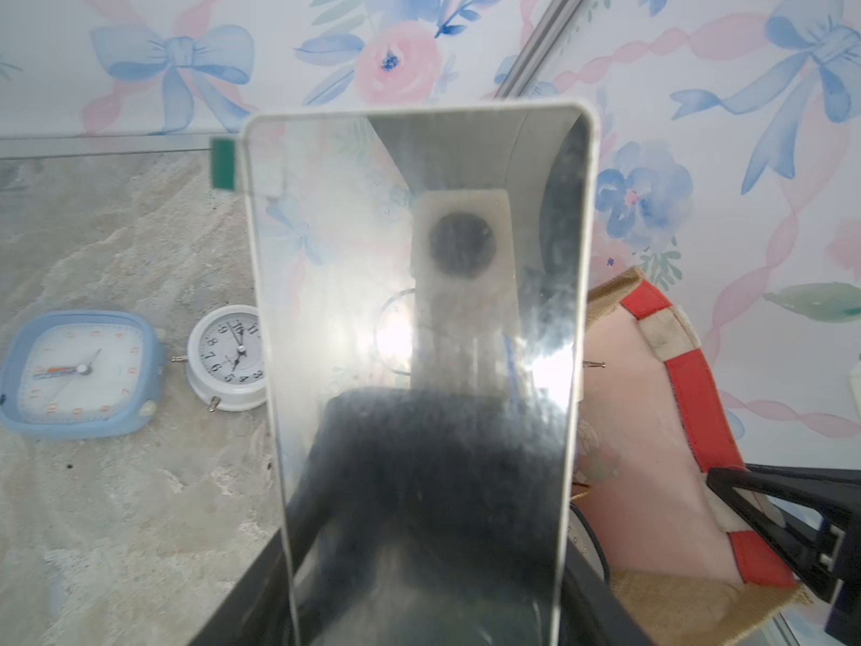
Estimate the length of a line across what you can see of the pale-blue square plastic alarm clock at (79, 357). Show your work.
Real span ~ 9.5 cm
Edges: (79, 310), (79, 438)
Span in the image = 438 - 310 = 128 px
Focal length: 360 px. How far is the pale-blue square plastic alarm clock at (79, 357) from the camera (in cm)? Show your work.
Distance = focal length * real span / span in the image = 360 * 9.5 / 128 = 26.7 cm
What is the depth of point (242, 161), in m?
0.06
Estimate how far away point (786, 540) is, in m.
0.23
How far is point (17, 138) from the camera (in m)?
0.35
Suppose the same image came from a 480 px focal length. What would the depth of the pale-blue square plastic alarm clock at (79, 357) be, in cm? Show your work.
Distance = focal length * real span / span in the image = 480 * 9.5 / 128 = 35.6 cm
